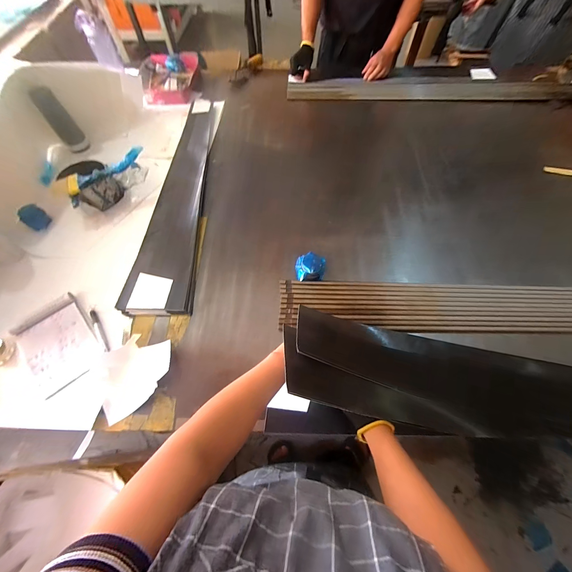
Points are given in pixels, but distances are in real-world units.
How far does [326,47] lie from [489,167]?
3.067ft

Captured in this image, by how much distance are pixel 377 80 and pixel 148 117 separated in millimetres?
990

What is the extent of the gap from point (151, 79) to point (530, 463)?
2.35 metres

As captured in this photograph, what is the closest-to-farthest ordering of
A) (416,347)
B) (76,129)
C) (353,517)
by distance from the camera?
(353,517)
(416,347)
(76,129)

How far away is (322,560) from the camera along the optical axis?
0.21m

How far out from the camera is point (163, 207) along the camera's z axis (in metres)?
0.82

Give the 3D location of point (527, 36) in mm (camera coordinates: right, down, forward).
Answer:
(1370, -1416, 1462)

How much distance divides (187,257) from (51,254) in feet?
1.43

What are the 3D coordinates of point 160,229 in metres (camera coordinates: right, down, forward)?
(-0.375, -0.168, 0.768)

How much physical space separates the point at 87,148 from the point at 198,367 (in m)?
1.00

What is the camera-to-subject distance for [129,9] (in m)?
1.67

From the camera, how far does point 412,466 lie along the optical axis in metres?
0.36

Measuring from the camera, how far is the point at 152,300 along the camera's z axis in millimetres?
678

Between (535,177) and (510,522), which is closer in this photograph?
(535,177)

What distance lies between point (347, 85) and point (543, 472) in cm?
184.0

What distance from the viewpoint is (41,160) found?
921 millimetres

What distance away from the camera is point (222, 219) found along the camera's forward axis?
75.8cm

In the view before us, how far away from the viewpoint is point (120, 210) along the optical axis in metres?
0.84

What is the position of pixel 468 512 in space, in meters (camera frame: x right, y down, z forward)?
(0.757, 0.939, 1.068)

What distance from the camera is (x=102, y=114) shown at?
100.2 cm

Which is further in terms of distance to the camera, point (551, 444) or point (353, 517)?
point (551, 444)

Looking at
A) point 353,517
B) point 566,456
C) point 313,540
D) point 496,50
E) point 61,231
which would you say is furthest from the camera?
point 496,50

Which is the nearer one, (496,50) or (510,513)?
(510,513)
